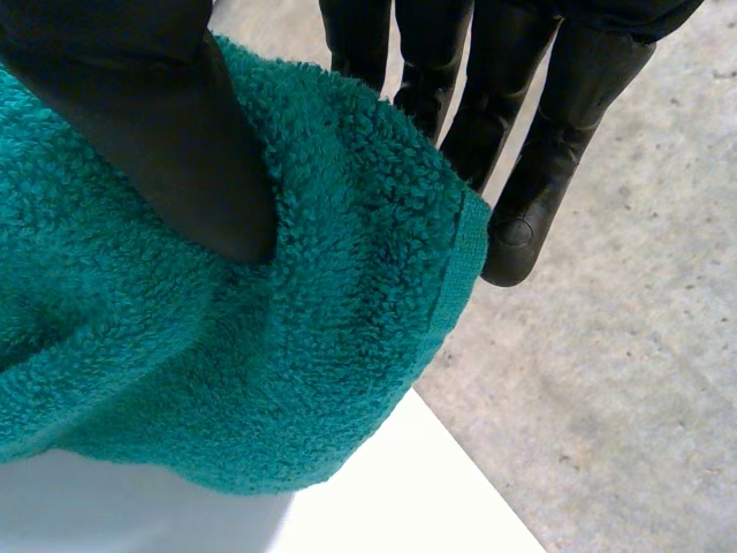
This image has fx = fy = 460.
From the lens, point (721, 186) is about 53.5 cm away.
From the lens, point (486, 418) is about 65.2 cm away.
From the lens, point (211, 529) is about 30.4 cm away.
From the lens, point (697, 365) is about 54.4 cm away.
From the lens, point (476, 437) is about 65.9 cm away.
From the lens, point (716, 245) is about 53.7 cm away.
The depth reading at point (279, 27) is 81.4 cm.
